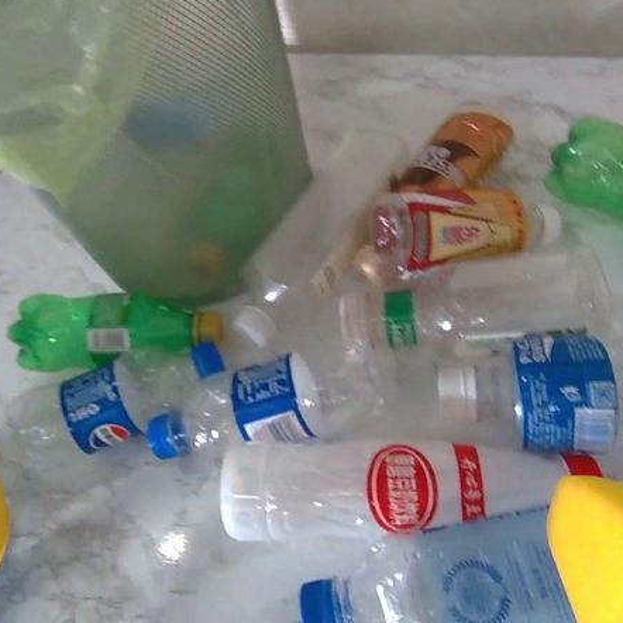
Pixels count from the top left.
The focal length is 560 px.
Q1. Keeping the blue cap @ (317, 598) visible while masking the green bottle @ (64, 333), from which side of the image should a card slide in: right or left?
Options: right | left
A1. left

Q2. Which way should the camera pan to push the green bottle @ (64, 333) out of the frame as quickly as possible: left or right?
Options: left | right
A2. right

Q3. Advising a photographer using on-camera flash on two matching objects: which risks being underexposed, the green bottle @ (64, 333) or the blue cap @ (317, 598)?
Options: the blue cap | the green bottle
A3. the green bottle

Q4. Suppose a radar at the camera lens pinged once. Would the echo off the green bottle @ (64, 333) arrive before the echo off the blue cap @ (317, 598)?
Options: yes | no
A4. no

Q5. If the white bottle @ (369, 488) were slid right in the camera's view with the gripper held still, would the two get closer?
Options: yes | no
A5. no

